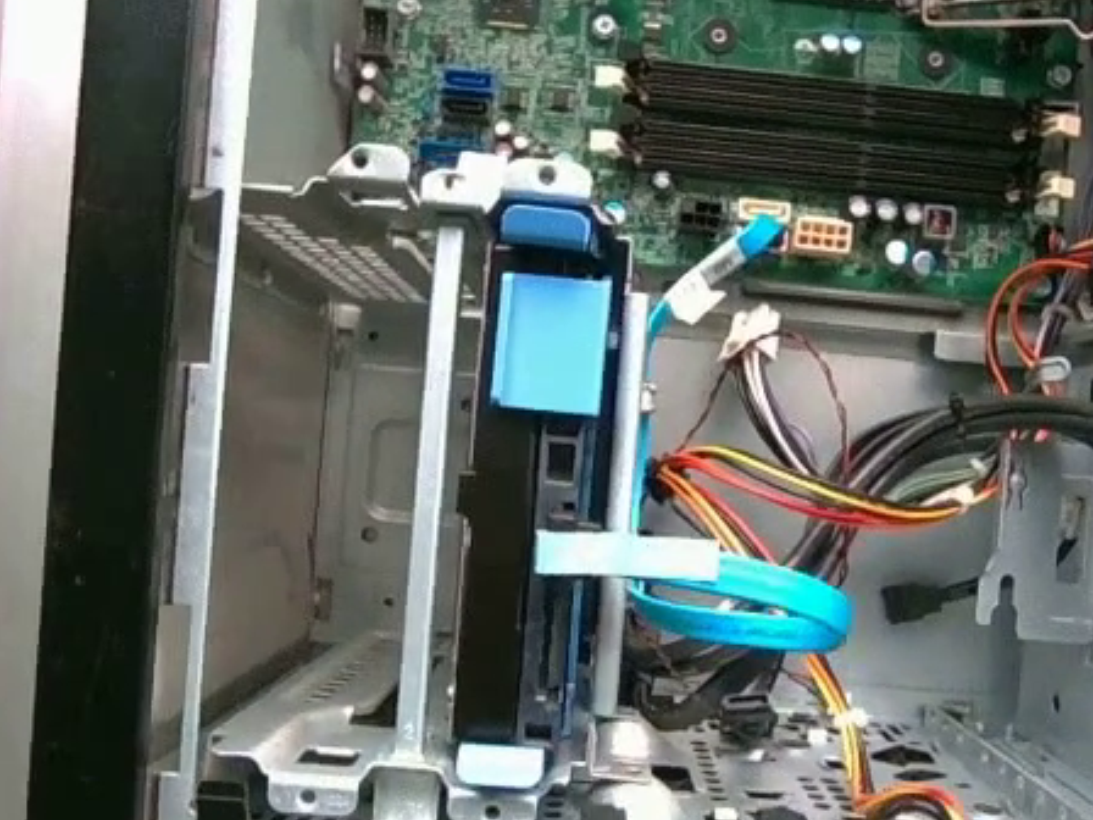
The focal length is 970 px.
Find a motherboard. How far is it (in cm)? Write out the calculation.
Pixel: (720, 42)
Edge pixels: (359, 74), (1068, 98)
Span in the image = sqrt((1068 - 359)^2 + (98 - 74)^2) = 709 px
Actual span ≈ 23.9 cm
Depth = focal length * actual span / span in the image = 970 * 23.9 / 709 = 32.7 cm
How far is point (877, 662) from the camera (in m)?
0.349
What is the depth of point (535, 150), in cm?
32.2
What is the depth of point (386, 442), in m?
0.338
